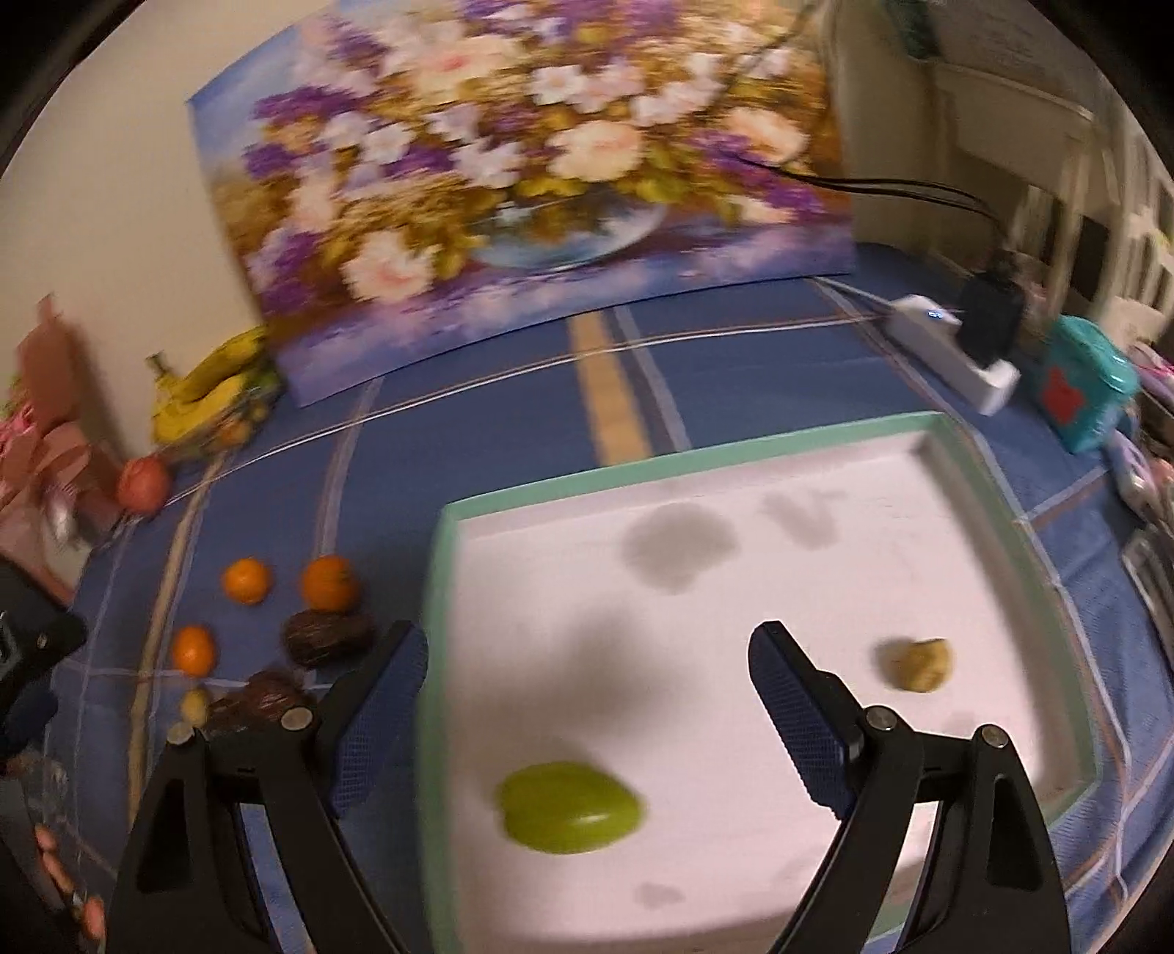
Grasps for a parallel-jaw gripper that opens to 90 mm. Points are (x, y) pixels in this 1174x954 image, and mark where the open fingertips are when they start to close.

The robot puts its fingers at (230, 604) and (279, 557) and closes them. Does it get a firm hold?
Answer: Yes

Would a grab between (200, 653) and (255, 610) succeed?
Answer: No

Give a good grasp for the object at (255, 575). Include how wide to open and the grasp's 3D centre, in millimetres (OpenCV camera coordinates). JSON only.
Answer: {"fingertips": [[226, 614], [287, 562]], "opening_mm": 69, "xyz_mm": [-229, 59, 248]}

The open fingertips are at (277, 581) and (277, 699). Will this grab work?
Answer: No

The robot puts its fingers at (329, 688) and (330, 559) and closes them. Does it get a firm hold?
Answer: Yes

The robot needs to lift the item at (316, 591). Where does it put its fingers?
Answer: [[299, 586], [390, 572]]

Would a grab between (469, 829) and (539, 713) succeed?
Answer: No

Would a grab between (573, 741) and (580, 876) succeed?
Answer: Yes

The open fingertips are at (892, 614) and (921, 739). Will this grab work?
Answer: Yes

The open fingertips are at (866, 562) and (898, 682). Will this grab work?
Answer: No

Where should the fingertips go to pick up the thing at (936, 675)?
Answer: [[894, 631], [935, 714]]

